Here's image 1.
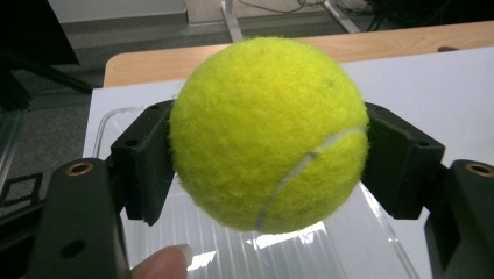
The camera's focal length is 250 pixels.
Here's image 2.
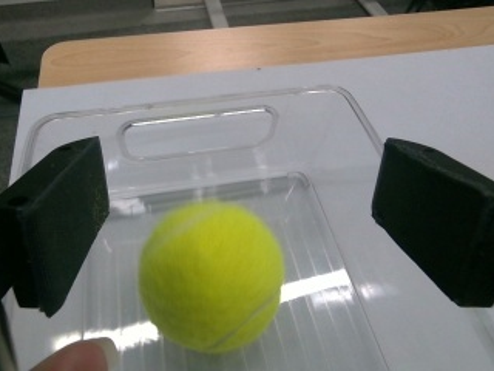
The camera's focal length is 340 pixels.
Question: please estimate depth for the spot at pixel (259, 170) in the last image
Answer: 237 mm, roughly.

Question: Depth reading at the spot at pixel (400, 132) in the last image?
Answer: Somewhere near 278 mm.

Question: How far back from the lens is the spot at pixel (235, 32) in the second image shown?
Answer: The depth is 376 mm.

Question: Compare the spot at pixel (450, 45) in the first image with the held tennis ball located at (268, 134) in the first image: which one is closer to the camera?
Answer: That would be the held tennis ball located at (268, 134) in the first image.

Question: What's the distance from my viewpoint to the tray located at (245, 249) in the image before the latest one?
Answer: Approximately 193 mm.

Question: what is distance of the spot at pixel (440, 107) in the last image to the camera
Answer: 302 mm, roughly.

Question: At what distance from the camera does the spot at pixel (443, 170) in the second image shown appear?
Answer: 81 mm.

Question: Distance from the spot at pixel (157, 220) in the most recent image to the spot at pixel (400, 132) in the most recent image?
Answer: Somewhere around 203 mm.

